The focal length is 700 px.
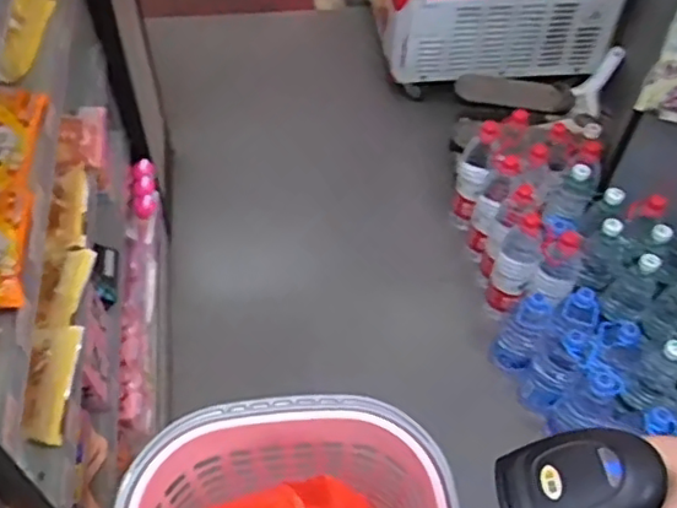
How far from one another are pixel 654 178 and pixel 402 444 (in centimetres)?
98.1

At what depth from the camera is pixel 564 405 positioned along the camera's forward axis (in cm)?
137.6

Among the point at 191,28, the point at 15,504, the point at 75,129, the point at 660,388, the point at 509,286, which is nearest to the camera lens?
the point at 15,504

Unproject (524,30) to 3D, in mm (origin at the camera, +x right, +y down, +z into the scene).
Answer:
(497, -596, 1882)

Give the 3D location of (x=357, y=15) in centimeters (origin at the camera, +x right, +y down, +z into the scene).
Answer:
(5.7, -69.4, 207.7)

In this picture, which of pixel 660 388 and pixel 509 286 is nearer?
pixel 660 388

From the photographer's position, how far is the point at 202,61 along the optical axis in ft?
6.900

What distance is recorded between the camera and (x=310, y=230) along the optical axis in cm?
216.6

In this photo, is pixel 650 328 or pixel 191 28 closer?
pixel 650 328

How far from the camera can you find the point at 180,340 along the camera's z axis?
230.7 cm

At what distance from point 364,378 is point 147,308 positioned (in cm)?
98.9

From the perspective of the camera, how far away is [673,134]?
127.9cm

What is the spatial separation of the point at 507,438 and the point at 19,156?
63.46 inches

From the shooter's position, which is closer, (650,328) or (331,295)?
(650,328)

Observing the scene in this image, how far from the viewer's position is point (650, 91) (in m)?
1.237

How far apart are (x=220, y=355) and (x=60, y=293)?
4.786ft

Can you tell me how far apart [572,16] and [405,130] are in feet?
1.722

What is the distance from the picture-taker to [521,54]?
1.904 meters

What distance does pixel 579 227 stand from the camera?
156.6cm

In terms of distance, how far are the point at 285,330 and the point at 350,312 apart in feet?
0.793

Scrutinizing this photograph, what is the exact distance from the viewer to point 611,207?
4.780ft

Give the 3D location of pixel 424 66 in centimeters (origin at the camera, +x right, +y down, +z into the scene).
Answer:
(23.4, -50.1, 190.1)

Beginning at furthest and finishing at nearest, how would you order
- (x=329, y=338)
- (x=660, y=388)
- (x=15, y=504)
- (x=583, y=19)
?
(x=329, y=338) → (x=583, y=19) → (x=660, y=388) → (x=15, y=504)
